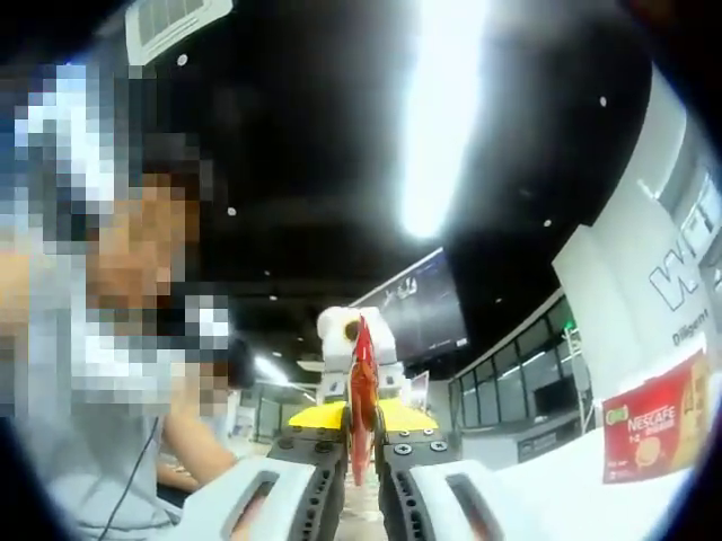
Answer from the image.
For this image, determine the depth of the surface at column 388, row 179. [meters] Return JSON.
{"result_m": 1.76}
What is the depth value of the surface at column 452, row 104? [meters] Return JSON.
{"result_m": 1.04}
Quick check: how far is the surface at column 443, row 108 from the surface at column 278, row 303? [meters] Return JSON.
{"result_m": 3.00}
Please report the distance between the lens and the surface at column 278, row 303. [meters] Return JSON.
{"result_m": 3.20}
